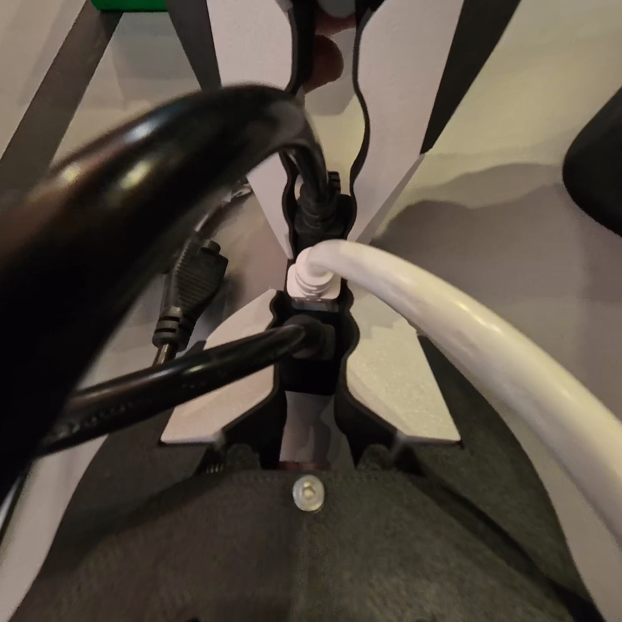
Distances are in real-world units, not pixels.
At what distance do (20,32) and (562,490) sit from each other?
57.0 centimetres

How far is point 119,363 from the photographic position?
16.7 centimetres

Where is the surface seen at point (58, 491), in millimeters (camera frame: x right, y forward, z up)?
(-146, 151, -104)

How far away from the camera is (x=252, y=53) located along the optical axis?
0.080 metres

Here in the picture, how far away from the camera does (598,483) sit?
0.034 m

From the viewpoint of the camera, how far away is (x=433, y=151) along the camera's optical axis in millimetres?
191

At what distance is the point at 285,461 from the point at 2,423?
140mm

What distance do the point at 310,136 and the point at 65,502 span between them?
223 millimetres

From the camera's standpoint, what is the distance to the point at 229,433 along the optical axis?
0.207 feet

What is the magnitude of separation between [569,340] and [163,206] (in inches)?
8.26

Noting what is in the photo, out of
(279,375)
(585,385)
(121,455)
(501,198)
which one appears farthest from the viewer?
(501,198)

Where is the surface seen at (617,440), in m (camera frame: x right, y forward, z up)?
(0.039, 0.033, -0.016)

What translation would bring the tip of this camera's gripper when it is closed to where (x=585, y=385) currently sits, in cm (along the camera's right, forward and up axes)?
(15.3, 0.3, -5.2)

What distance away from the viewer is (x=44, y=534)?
14.6 centimetres

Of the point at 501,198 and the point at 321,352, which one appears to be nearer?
the point at 321,352

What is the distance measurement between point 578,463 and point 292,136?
6.5cm

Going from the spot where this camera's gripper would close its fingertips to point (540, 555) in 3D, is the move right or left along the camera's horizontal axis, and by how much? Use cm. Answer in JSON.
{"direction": "right", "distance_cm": 3.9}

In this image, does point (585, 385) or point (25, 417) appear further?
point (585, 385)

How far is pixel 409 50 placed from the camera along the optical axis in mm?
73

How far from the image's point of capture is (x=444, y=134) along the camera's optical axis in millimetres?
194

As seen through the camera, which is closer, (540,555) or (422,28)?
(540,555)

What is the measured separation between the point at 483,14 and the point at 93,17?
1.259ft

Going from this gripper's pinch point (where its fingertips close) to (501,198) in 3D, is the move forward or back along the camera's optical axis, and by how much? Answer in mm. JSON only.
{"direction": "forward", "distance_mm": 35}

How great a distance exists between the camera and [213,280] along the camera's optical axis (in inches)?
6.12

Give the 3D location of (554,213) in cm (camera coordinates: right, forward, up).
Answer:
(16.1, 17.2, 6.4)

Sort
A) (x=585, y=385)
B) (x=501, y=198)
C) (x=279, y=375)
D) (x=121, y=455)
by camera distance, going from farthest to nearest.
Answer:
(x=501, y=198)
(x=585, y=385)
(x=279, y=375)
(x=121, y=455)

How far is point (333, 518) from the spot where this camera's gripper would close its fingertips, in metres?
0.108
